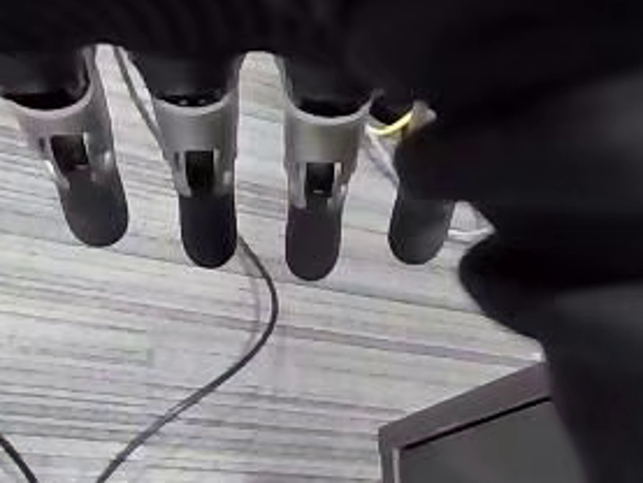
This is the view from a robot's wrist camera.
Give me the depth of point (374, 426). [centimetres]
Estimated at 63.2 centimetres.

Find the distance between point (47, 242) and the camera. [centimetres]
Approximately 58.1 centimetres.

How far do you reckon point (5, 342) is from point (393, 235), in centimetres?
It's about 46.7 centimetres.

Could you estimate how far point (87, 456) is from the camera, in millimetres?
Somewhere near 516 millimetres.

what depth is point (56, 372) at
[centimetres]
Depth: 53.4 centimetres.

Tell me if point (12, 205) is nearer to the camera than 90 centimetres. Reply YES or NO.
YES

